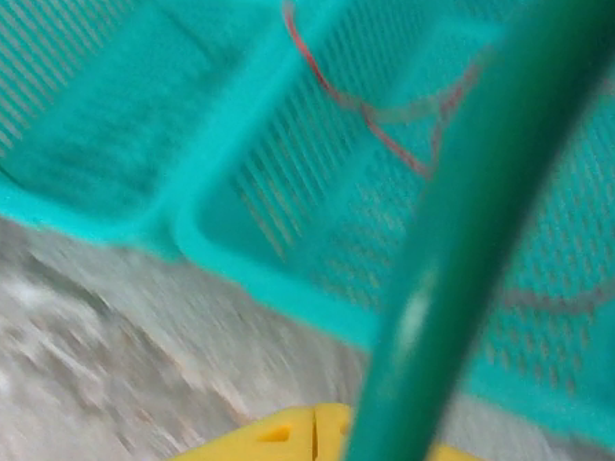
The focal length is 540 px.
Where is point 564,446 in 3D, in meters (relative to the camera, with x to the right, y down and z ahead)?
(0.137, 0.115, 0.284)

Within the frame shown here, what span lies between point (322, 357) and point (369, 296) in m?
0.048

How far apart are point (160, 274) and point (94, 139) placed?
15.2cm

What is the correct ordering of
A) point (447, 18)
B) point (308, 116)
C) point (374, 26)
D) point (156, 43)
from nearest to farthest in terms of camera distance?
point (308, 116) < point (374, 26) < point (447, 18) < point (156, 43)

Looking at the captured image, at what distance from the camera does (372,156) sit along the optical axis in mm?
396

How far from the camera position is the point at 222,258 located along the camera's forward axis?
25.3cm

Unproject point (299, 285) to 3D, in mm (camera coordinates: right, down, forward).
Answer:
(-4, 24, 239)

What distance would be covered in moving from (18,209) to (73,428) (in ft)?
0.457

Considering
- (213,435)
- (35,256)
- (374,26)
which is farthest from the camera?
(35,256)

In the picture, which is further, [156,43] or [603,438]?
[156,43]

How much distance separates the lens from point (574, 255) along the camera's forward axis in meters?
0.333

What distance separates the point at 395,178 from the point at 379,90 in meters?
0.071

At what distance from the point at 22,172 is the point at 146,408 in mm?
238

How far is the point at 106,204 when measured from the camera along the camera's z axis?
41.2 cm

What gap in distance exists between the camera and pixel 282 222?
337 millimetres

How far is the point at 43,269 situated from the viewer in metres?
0.394

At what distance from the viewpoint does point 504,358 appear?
0.308m

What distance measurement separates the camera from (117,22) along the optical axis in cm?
50.6

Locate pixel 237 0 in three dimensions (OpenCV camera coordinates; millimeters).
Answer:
(-69, -225, 523)

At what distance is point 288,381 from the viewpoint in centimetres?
32.4

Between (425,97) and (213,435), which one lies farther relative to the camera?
(425,97)

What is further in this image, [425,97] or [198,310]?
[425,97]

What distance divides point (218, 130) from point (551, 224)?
219 millimetres
